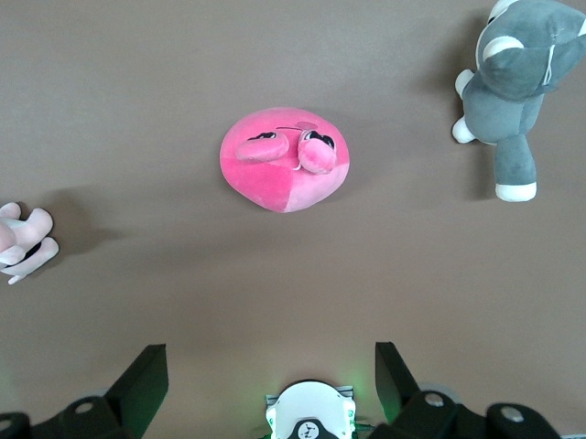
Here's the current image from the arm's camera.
If the photo is rotated 180 degrees, on which side of the plush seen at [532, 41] does the pink toy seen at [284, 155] appear, right or left?
right

Tap the plush on its left side, camera view. Does the plush end up closer or farther, relative to the pink toy?
farther

